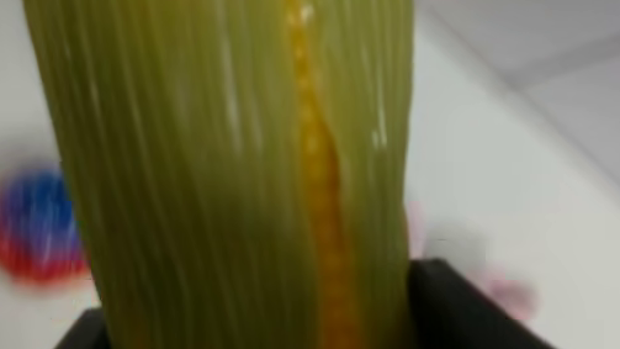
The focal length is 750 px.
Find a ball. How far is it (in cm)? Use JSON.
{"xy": [31, 229], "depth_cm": 34.5}
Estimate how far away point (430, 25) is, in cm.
49.3
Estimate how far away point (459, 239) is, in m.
0.474
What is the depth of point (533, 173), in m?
0.497
